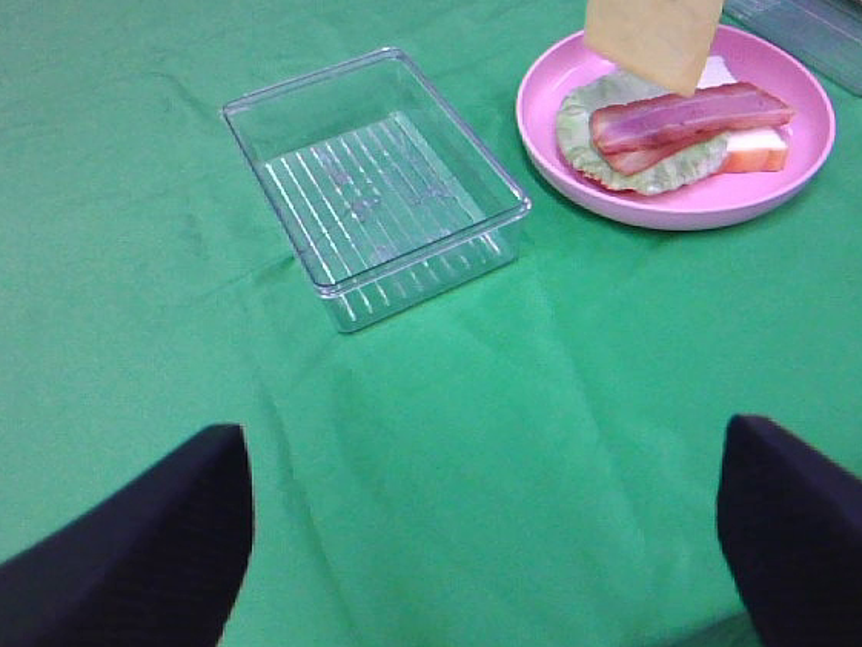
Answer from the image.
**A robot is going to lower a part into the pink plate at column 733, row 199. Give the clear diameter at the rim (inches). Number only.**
7.9

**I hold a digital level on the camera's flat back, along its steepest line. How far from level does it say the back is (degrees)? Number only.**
37

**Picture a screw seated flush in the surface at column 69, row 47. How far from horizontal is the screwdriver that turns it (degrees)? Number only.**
90

